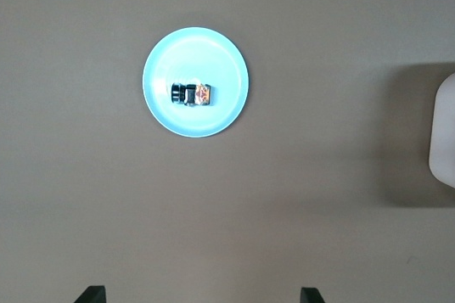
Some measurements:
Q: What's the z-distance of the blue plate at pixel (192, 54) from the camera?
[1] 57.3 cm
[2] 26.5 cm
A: [1] 57.3 cm
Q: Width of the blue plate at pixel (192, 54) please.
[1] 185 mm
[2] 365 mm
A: [1] 185 mm
